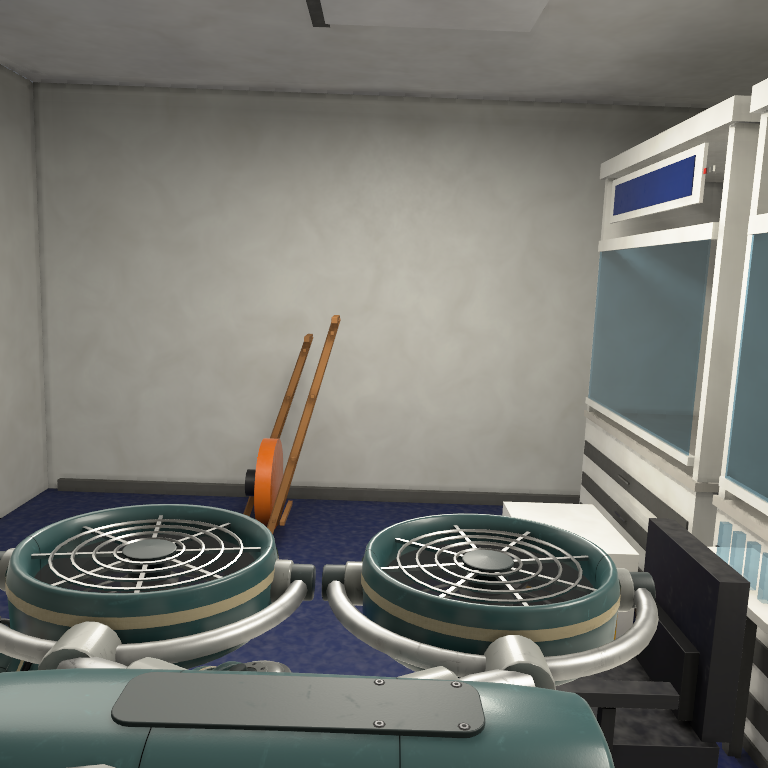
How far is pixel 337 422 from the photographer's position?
538.4 centimetres

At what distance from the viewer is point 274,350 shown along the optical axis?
5.298 meters

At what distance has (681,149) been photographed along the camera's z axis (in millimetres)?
3509

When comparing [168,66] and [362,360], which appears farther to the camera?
[362,360]

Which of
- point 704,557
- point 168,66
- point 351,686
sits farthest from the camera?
point 168,66

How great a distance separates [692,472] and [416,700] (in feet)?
10.590

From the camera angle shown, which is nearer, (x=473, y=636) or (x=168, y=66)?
(x=473, y=636)

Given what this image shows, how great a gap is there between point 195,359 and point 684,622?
13.514ft

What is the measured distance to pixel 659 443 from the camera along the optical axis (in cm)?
349.4

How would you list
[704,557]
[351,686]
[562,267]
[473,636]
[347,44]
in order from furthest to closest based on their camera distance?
1. [562,267]
2. [347,44]
3. [704,557]
4. [473,636]
5. [351,686]

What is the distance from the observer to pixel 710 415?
3.091 metres

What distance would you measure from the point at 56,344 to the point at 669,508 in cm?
438.2

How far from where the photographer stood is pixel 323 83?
4763mm

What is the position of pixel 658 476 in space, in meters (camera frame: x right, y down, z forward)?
(1.396, 0.470, 3.567)

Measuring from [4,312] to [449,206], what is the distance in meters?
3.176

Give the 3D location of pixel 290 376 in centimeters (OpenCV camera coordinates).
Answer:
(-71.0, -5.7, 532.8)

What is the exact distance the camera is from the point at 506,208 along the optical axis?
514.7cm

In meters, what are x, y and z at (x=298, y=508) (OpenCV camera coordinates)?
(-0.633, 0.922, 5.193)

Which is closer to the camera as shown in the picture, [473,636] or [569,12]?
[473,636]

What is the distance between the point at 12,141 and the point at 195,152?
119.9 cm

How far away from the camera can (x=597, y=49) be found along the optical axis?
3873mm

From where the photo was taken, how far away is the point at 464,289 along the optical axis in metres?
5.235

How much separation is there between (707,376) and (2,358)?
4.319 m
